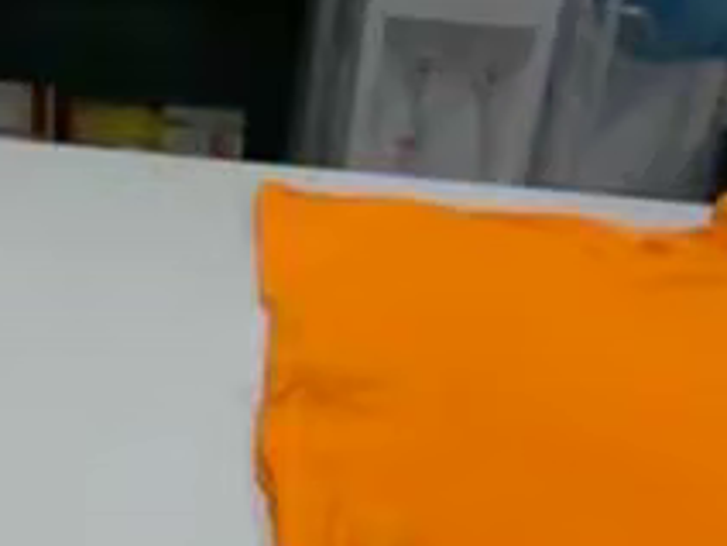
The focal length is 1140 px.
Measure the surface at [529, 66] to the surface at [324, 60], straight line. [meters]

0.355 m.

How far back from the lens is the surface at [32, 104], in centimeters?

197.6 cm.

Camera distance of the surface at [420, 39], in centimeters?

177.5 cm.

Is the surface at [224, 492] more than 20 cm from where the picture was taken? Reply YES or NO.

YES.

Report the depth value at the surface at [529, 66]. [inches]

71.5 in.

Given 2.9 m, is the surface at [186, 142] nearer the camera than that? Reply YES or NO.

YES.

